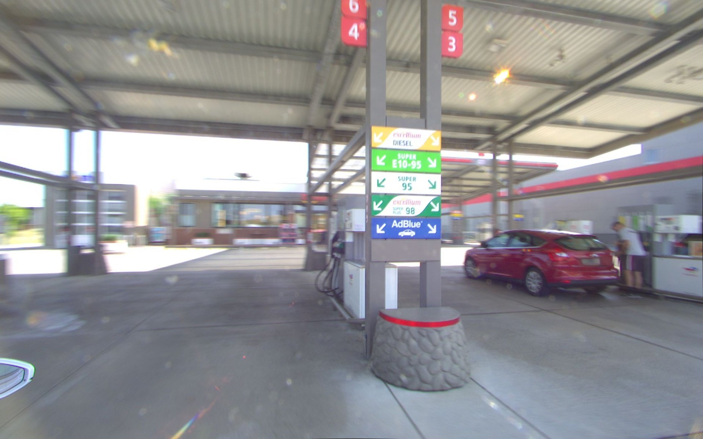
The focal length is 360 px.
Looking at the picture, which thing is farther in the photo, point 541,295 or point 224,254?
point 224,254

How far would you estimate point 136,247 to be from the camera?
19.8m

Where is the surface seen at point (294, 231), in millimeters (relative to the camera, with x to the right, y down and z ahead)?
(-4134, 336, 26002)

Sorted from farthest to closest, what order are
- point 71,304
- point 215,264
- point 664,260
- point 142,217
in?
point 142,217, point 215,264, point 664,260, point 71,304

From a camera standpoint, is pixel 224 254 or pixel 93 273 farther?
pixel 224 254

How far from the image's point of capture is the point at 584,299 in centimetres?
777

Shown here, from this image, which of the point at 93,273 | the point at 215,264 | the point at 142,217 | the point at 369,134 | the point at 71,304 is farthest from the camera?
the point at 142,217

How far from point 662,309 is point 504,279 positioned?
10.1 ft

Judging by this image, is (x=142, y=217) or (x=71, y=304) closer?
(x=71, y=304)

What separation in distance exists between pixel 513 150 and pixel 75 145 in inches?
574

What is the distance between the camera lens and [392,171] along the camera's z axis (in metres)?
4.17

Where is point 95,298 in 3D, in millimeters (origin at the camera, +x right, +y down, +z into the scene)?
(-5194, 1406, 7273)

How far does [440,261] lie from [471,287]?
5.55 metres

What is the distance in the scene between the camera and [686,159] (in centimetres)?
2503

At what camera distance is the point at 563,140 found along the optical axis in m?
15.0

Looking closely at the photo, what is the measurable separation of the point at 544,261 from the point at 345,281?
14.9ft

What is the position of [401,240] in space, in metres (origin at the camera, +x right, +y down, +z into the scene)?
(0.58, 0.16, 4.18)

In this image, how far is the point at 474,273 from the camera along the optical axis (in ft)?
34.0

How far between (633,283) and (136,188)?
2466 cm

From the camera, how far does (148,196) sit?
78.8ft

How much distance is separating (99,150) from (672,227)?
14788 millimetres

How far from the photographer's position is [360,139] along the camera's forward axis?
4.74 metres

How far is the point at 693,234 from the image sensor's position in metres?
7.48
